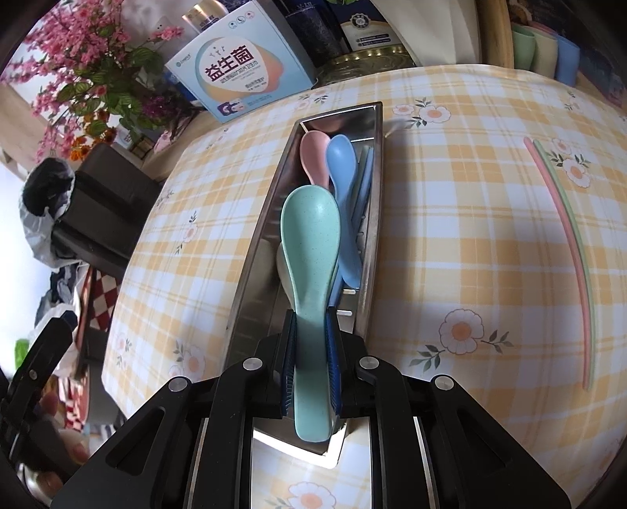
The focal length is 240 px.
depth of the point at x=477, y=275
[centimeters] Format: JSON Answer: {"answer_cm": 13.7}
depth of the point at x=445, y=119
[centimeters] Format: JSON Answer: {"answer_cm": 20.0}
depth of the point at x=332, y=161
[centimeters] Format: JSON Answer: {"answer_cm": 22.0}
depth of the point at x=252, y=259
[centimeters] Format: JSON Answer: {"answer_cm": 17.7}
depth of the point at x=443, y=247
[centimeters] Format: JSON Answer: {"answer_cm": 15.6}
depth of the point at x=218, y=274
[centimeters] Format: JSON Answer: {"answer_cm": 24.7}
